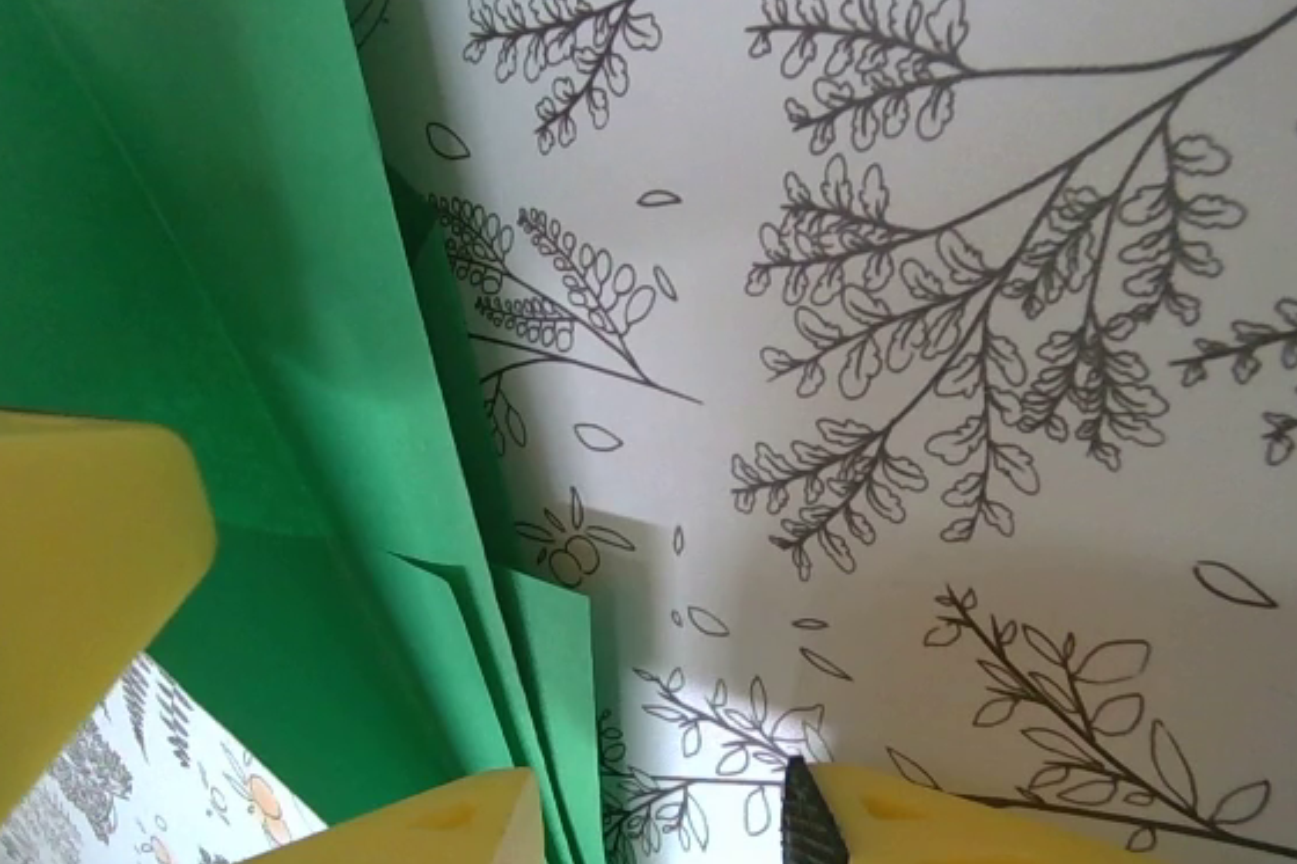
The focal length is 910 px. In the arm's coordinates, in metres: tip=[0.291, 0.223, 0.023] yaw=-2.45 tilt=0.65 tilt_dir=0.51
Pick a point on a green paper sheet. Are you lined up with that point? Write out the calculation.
Green paper sheet: pixel (184, 265)
Going straight down, the gripper lands at: (734, 743)
Error right in the picture: about -0.086 m
Error up in the picture: about 0.051 m
Picture right, in the arm's axes = (cos(yaw), sin(yaw)) = (cos(-2.45), sin(-2.45)) = (-0.770, -0.638)
Picture up, in the arm's axes = (-sin(yaw), cos(yaw)) = (0.638, -0.770)
Move = error right * picture right + error up * picture up = -0.086 * (-0.770, -0.638) + 0.051 * (0.638, -0.770) = (0.099, 0.016) m
New position = tip + move = (0.291, 0.223) + (0.099, 0.016) = (0.390, 0.239) m
Length of the move = sqrt(0.099^2 + 0.016^2) = 0.100 m
Lined up (within 0.02 m)? 0.100 >= 0.02, so no
